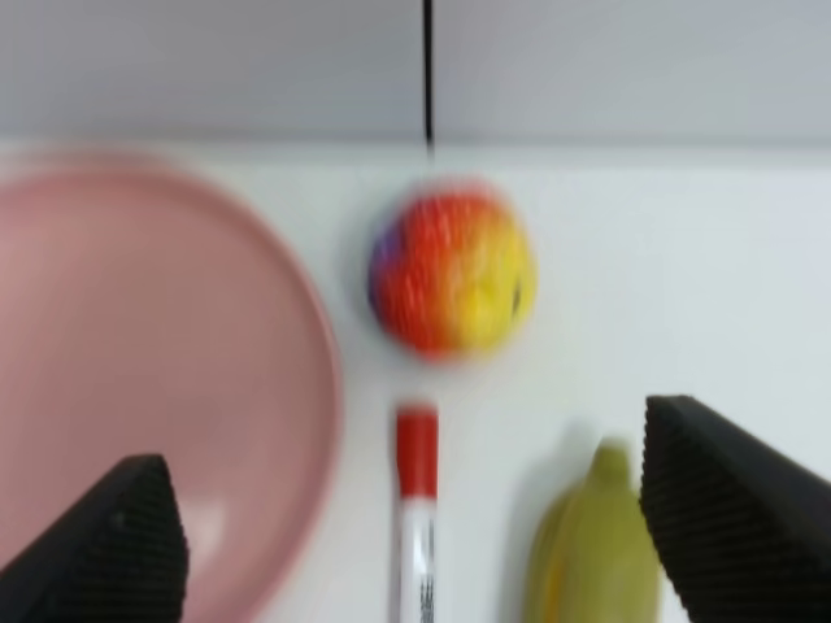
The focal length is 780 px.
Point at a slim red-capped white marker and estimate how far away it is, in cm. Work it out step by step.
Pixel: (417, 427)
Endpoints: (400, 513), (435, 513)
Size in the image = 435 - 400 = 35 px
Actual size: about 1.3 cm
Depth = focal length * actual size / size in the image = 780 * 1.3 / 35 = 29.0 cm
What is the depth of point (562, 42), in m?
0.29
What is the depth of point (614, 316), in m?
0.33
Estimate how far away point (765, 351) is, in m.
0.32
